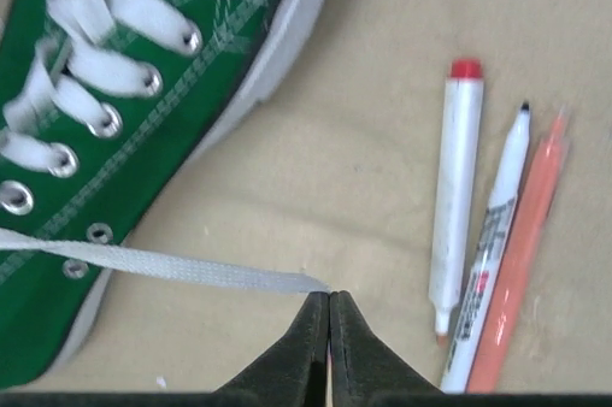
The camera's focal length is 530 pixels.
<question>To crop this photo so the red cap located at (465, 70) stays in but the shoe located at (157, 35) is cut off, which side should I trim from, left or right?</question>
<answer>Left</answer>
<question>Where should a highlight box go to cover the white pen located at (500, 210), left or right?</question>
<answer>Right</answer>
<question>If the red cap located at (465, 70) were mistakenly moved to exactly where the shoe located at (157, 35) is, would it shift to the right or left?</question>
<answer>Left</answer>
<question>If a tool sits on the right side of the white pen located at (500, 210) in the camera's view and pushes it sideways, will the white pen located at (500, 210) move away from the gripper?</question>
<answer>No</answer>
